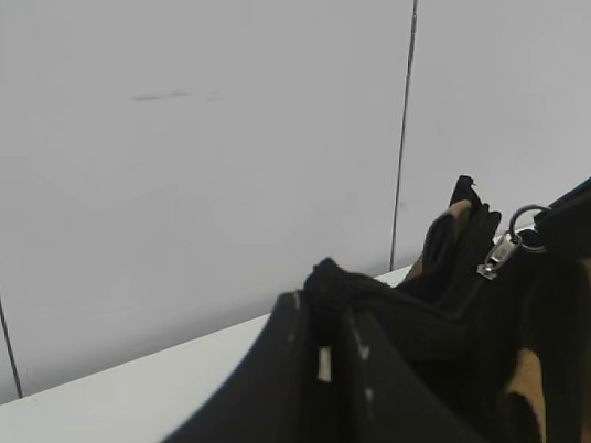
| the spot at pixel (97, 317) depth value (centimetres) | 48 |
| the spot at pixel (95, 430) depth value (centimetres) | 42 |
| the spot at pixel (17, 266) depth value (centimetres) | 42 |
